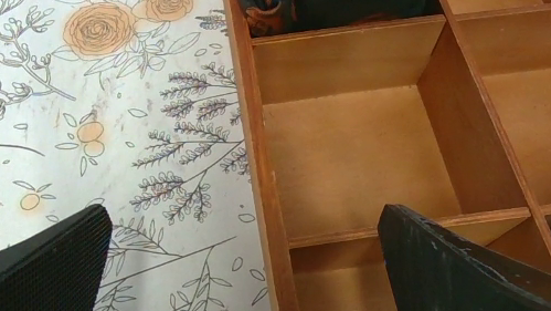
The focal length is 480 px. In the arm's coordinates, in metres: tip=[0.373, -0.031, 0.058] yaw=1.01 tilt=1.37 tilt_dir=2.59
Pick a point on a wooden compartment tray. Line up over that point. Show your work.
Wooden compartment tray: at (267, 165)
Spot straight below the gripper: (250, 265)
Offset right in the picture ≈ 0.007 m
Offset up in the picture ≈ 0.021 m
Picture right, in the arm's axes = (cos(yaw), sin(yaw)) = (cos(1.01), sin(1.01)) = (0.532, 0.847)
Picture up, in the arm's axes = (-sin(yaw), cos(yaw)) = (-0.847, 0.532)
Move = offset right · picture right + offset up · picture up = 0.007 · (0.532, 0.847) + 0.021 · (-0.847, 0.532) = (-0.014, 0.017) m
Goal = tip + move = (0.373, -0.031) + (-0.014, 0.017) = (0.359, -0.014) m
Length of the move = √((-0.014)² + 0.017²) = 0.022 m
Lined up before the move (within 0.02 m)? 0.022 ≥ 0.02, so no
